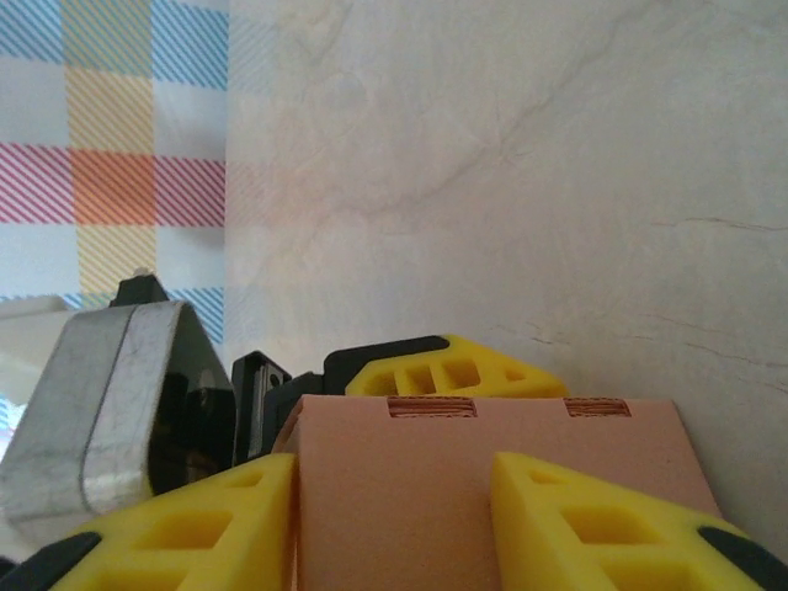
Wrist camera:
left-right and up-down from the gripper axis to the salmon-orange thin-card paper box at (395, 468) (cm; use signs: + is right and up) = [+0.0, +0.3]
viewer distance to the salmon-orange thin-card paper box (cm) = 9.2
